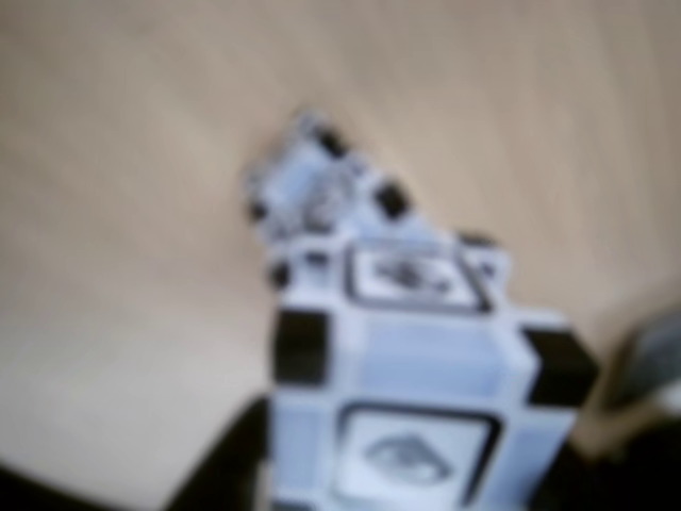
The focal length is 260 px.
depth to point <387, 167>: 17.0 centimetres
